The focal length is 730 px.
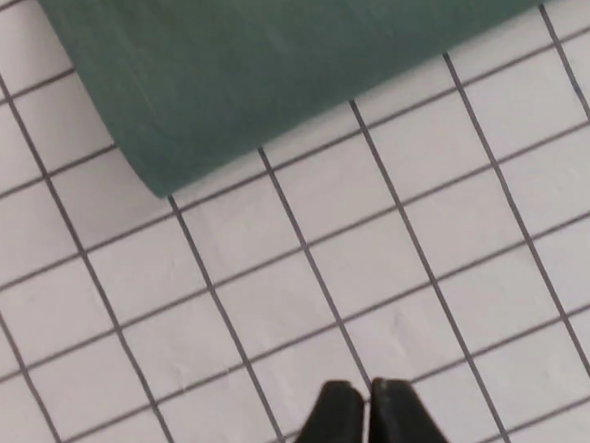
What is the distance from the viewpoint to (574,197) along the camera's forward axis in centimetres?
32.8

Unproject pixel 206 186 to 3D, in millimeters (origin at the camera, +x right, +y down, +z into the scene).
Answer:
(-41, -16, 343)

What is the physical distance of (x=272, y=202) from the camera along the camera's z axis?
1.116ft

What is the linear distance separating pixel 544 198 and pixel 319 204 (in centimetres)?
10.3

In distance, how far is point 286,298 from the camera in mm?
339

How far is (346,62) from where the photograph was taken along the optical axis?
31.1 centimetres

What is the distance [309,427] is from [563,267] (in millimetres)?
261

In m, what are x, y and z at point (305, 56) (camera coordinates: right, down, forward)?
(0.005, -0.070, 0.314)

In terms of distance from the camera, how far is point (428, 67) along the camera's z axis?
33.4 cm

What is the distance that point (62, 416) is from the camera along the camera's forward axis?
0.347 metres

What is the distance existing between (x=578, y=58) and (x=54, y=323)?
10.59 inches

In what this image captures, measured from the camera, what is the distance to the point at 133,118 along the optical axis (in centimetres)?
32.8

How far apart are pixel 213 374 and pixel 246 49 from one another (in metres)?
0.148

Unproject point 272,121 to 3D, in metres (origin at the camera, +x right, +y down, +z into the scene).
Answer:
(-0.010, -0.044, 0.323)

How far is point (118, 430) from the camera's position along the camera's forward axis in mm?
345

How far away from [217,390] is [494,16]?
0.681 ft

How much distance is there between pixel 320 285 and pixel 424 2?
13.2 cm

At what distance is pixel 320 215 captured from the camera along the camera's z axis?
1.109 ft
